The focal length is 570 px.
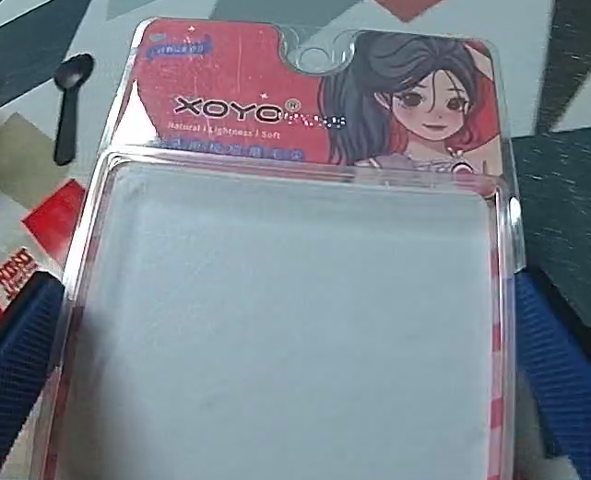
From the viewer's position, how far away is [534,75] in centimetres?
25.9

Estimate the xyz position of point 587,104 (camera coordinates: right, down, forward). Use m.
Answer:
(0.141, -0.059, 0.241)

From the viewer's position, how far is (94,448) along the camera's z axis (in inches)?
4.21

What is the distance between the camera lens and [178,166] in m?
0.132

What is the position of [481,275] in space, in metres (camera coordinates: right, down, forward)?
(0.040, 0.009, 0.119)

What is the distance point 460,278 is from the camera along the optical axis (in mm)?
119

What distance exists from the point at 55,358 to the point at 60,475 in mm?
26

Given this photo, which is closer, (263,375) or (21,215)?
(263,375)

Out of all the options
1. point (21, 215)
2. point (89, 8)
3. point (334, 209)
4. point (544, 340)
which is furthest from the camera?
point (89, 8)

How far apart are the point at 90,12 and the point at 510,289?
0.379m

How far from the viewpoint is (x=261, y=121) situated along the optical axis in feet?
0.446

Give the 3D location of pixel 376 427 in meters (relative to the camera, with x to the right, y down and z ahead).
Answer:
(0.016, 0.038, 0.109)

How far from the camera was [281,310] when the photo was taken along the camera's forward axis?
119 millimetres

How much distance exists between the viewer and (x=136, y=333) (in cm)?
11.7

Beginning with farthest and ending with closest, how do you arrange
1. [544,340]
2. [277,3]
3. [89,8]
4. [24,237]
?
[89,8], [277,3], [24,237], [544,340]

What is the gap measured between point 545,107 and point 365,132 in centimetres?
15.5

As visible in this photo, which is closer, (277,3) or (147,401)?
(147,401)

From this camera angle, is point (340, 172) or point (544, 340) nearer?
point (544, 340)

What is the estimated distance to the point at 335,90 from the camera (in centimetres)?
13.9

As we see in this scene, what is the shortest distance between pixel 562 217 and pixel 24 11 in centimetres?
43.0

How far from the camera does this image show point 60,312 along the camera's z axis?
0.117 meters

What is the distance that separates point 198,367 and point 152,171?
1.89 inches

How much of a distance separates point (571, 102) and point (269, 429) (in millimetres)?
217
